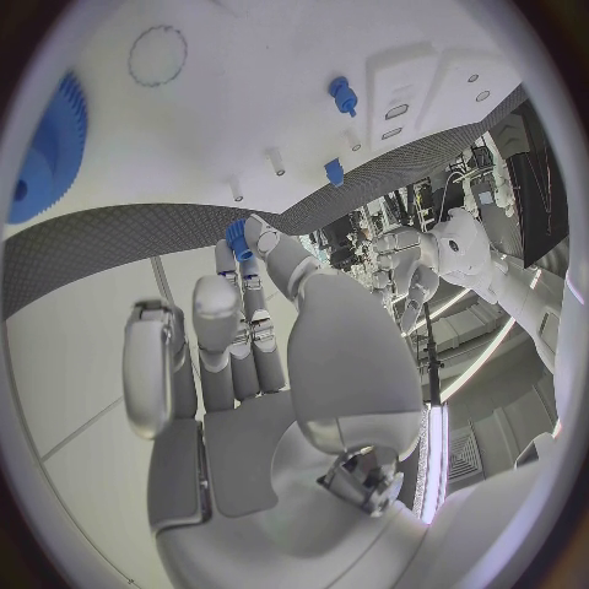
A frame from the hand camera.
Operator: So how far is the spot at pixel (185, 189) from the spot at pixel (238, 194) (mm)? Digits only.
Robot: 46
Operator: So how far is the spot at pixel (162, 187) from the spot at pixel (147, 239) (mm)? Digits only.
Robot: 86
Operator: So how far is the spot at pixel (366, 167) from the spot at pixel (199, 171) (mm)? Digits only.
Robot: 260
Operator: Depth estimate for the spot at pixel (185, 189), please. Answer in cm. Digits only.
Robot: 11.1
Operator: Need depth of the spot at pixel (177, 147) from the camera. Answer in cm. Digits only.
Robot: 7.2
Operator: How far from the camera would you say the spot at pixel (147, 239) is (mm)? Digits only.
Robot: 144
